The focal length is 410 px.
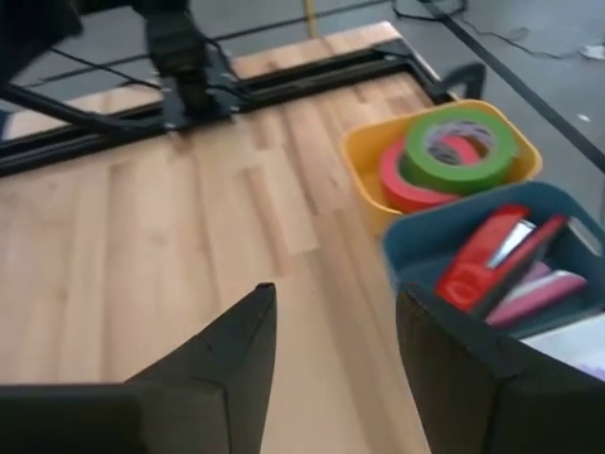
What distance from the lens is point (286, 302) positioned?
0.467 m

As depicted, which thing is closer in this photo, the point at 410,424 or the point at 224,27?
the point at 410,424

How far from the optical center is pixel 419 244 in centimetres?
44.9

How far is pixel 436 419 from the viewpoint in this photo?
8.2 cm

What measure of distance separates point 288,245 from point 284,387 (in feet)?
0.575

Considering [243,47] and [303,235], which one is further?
[243,47]

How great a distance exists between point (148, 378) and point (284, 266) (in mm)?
438

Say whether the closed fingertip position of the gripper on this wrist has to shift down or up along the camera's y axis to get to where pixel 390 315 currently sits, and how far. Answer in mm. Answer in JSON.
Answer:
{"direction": "down", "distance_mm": 77}

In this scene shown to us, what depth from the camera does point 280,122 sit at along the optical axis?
26.33 inches

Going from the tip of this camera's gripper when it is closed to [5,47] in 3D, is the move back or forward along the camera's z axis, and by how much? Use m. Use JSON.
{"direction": "forward", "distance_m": 0.100}

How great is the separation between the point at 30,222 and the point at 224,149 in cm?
30.3

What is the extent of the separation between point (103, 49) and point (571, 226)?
3098mm

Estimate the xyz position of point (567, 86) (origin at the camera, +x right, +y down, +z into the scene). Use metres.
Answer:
(1.287, -0.681, 1.970)

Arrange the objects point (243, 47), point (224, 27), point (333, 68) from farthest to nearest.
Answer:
point (224, 27), point (243, 47), point (333, 68)

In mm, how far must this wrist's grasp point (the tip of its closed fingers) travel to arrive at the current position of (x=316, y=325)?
348

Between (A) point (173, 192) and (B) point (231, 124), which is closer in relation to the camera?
(A) point (173, 192)

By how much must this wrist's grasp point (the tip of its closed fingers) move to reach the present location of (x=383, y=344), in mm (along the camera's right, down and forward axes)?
(74, 103, 314)

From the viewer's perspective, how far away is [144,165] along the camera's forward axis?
64.2 centimetres

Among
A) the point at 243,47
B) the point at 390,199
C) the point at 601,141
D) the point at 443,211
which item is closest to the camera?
the point at 443,211

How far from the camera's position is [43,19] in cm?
21.6

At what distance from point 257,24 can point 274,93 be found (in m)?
2.366

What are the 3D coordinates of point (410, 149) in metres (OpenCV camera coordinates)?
(0.127, -0.091, 0.482)

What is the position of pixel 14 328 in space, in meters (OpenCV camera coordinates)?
(-0.345, 0.122, 0.484)

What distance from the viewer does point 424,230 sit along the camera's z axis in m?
0.438

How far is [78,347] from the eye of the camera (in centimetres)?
45.9

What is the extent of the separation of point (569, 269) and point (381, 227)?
200mm

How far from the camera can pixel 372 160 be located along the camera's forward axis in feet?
1.745
